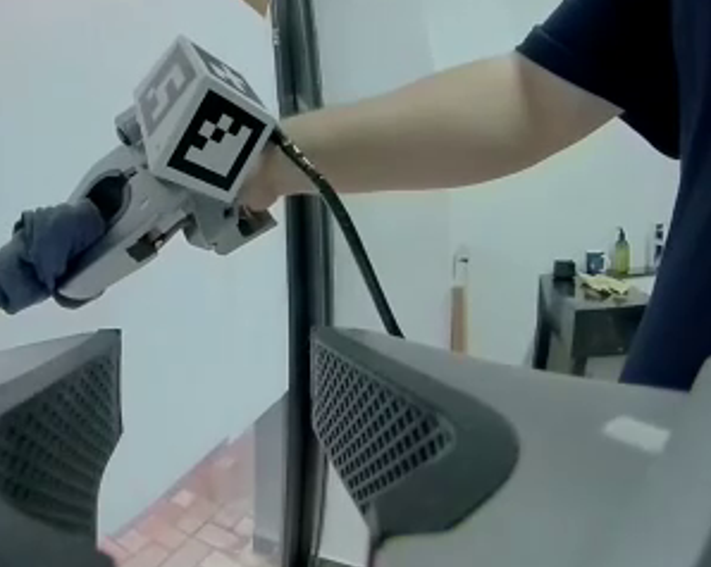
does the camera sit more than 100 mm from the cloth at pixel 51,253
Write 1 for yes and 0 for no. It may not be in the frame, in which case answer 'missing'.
1
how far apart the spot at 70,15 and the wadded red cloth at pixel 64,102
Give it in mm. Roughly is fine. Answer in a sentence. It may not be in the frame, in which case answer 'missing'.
missing
